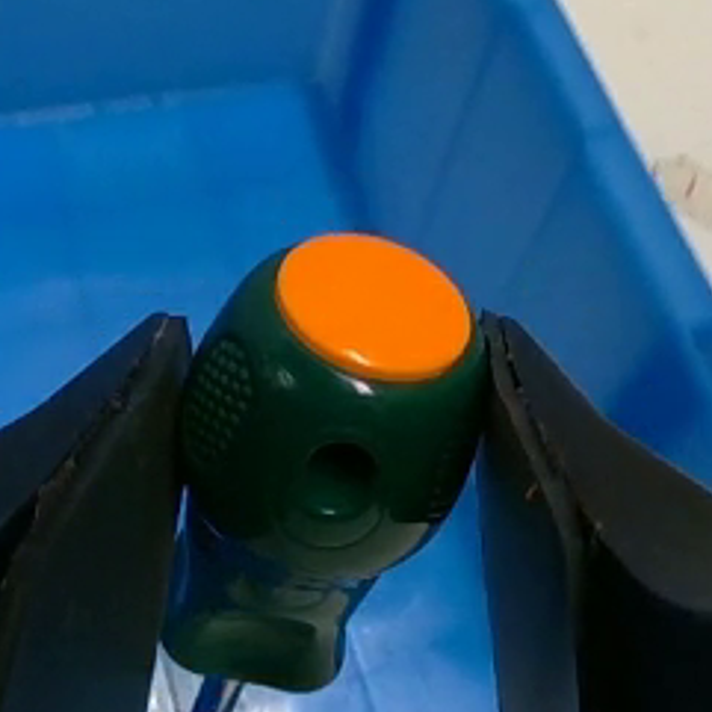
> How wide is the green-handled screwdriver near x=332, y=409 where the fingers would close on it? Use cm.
2.9 centimeters
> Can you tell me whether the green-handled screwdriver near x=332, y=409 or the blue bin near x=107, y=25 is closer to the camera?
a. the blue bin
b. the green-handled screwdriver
b.
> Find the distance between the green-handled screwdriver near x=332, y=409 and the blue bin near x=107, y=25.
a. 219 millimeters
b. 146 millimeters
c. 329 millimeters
a.
